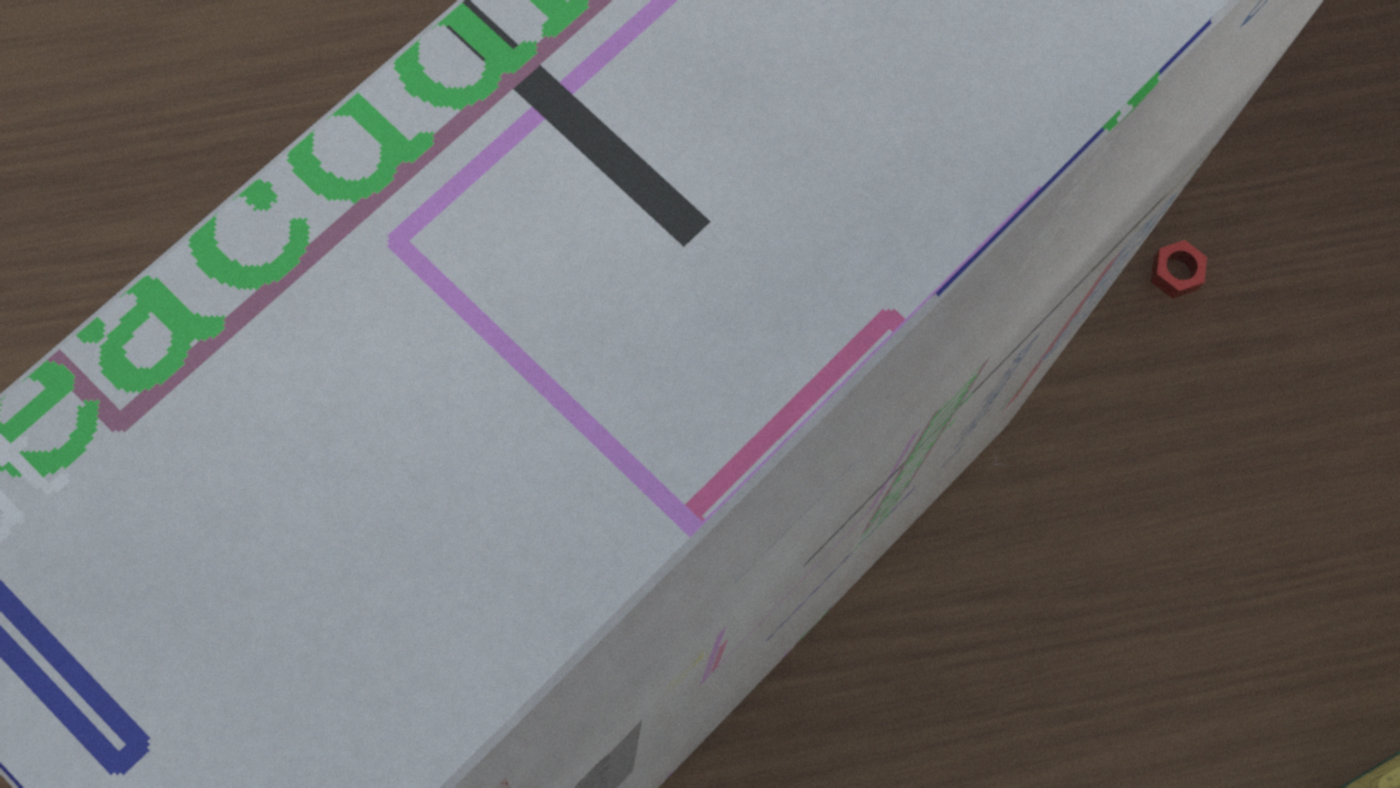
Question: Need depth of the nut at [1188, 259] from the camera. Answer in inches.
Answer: around 20.2 inches

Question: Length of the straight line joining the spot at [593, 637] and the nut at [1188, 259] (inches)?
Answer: around 14.7 inches

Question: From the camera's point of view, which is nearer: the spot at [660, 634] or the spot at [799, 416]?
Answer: the spot at [799, 416]

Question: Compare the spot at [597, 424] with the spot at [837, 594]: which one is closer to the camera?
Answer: the spot at [597, 424]

